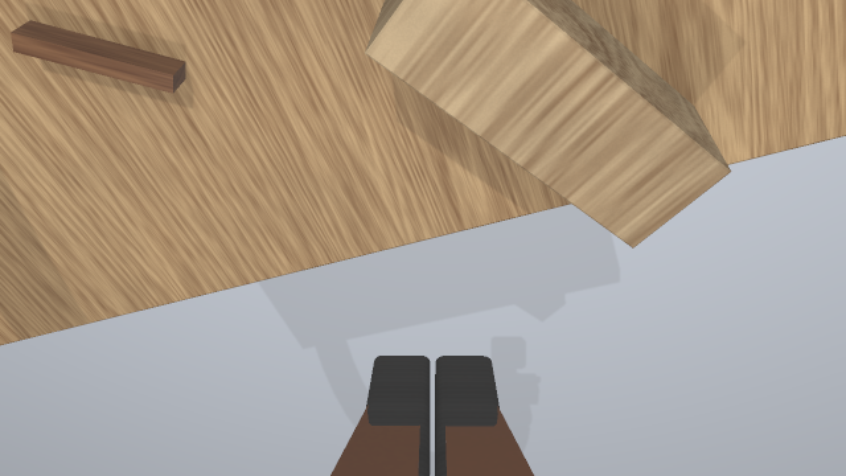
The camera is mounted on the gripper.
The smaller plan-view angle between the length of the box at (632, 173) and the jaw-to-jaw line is 37°.
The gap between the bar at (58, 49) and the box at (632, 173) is 9.5 centimetres.
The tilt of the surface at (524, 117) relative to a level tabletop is 0°.
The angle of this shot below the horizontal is 52°.
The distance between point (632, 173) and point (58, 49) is 24.3 centimetres.
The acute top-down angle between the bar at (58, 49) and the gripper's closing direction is 15°.
